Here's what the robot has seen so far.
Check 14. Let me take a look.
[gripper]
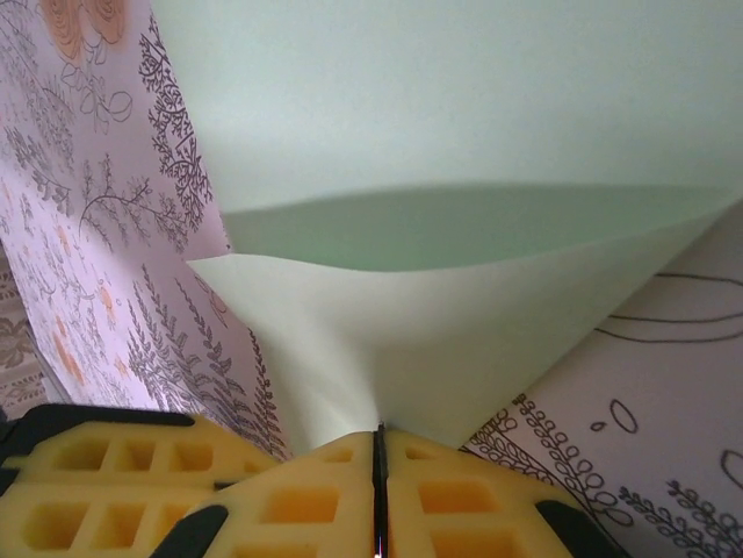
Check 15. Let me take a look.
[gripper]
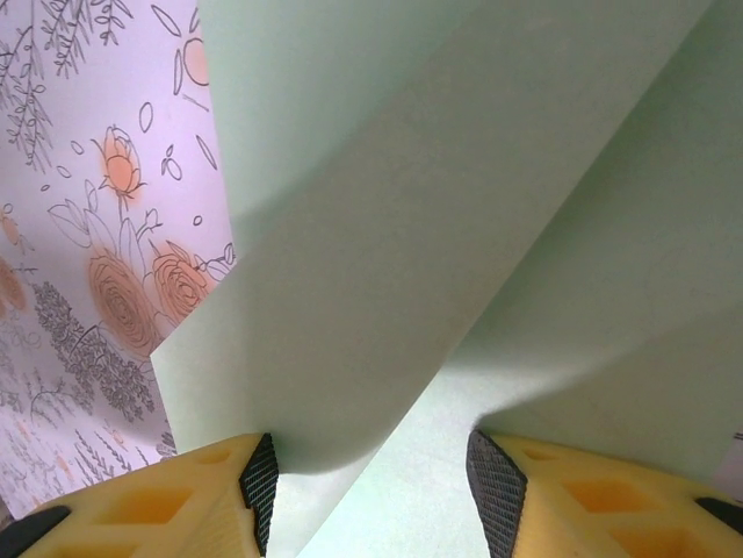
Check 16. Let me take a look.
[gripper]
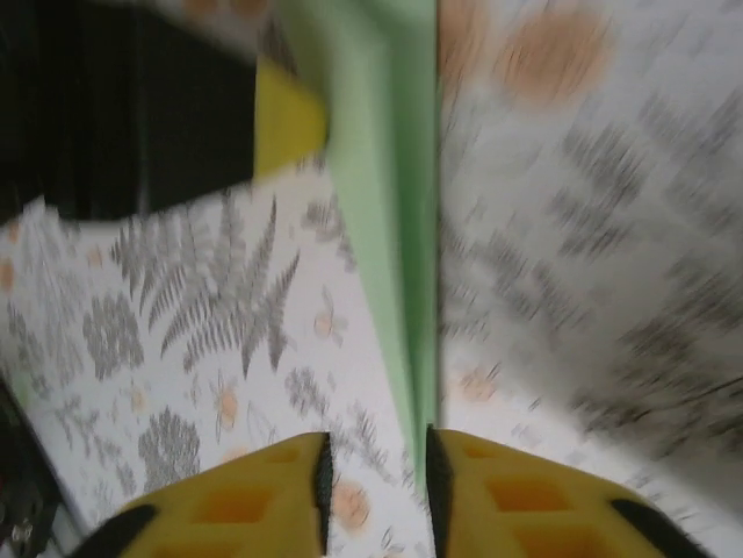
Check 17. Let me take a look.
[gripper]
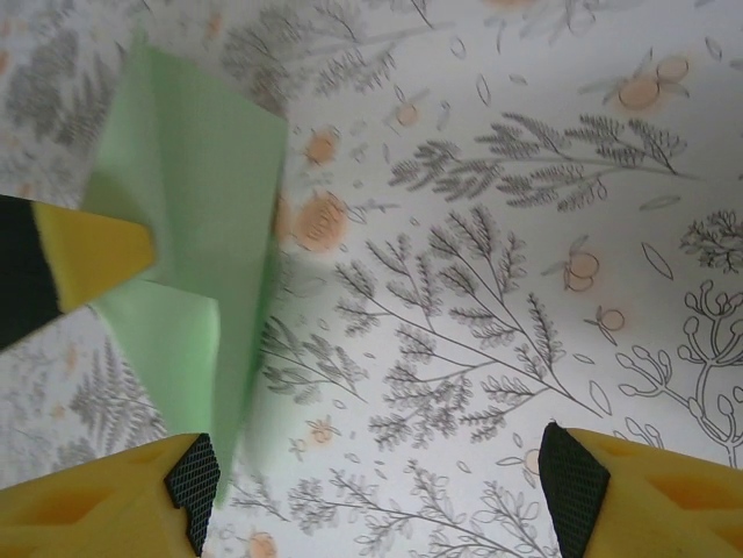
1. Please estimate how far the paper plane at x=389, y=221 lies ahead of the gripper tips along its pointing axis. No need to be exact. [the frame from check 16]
8 centimetres.
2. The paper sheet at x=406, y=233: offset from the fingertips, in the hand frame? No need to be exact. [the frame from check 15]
0 centimetres right; 5 centimetres up; 0 centimetres forward.
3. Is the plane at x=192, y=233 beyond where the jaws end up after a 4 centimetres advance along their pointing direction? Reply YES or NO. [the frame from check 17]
YES.
